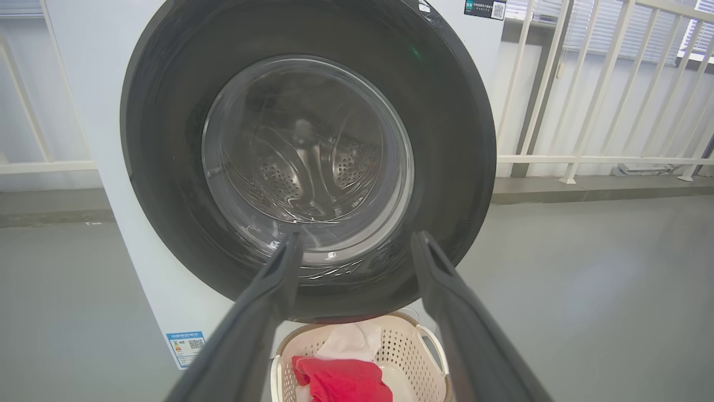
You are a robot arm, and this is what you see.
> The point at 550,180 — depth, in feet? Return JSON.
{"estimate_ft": 5.4}
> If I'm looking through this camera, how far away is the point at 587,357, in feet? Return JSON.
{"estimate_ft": 2.3}
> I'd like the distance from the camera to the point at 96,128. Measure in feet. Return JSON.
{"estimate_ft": 1.1}
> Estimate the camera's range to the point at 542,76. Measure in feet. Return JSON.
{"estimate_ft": 4.4}
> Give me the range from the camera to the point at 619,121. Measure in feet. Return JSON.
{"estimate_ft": 4.9}
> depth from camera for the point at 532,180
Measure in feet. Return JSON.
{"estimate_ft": 5.3}
